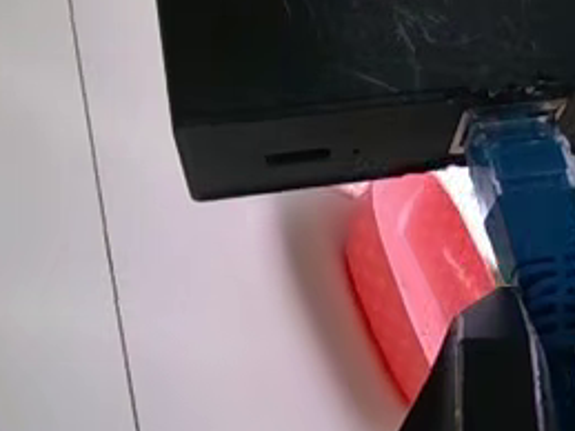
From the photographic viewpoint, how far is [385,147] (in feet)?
0.375

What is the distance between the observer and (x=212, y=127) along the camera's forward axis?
10.5 cm

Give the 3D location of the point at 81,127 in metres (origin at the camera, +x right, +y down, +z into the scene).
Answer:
(-0.074, -0.032, 0.336)

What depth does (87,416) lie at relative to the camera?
0.270 metres

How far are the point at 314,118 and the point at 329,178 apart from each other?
0.054ft

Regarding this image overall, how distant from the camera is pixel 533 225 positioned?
0.097 m

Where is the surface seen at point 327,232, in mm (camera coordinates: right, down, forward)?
(23, 9, 477)

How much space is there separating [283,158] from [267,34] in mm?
15

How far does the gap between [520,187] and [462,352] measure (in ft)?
0.095

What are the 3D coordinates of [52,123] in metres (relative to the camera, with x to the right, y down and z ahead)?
(-0.081, -0.032, 0.323)

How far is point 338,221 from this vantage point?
501 mm

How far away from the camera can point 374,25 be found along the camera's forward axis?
0.359ft

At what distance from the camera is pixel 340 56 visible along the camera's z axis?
107 mm

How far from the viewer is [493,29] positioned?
0.360 ft

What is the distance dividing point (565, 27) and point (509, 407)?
0.200 ft

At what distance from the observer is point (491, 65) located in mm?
107

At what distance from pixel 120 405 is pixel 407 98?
205mm
